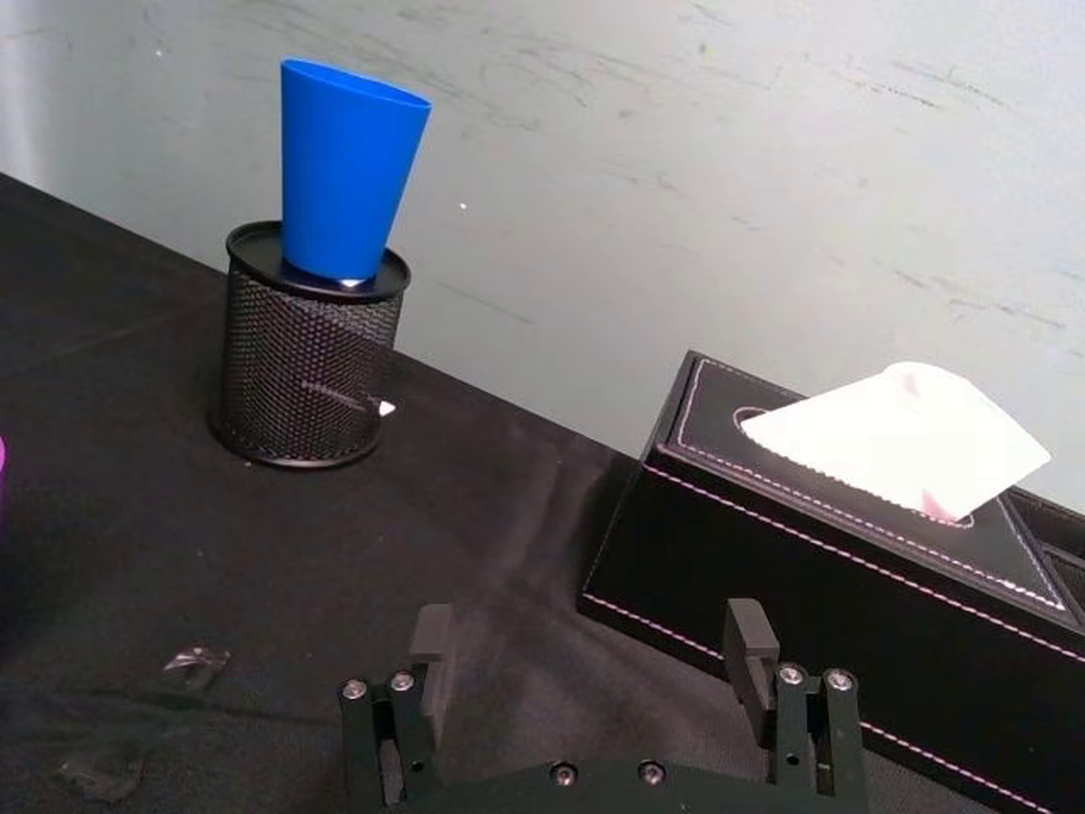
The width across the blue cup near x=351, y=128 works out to 5.1 centimetres.
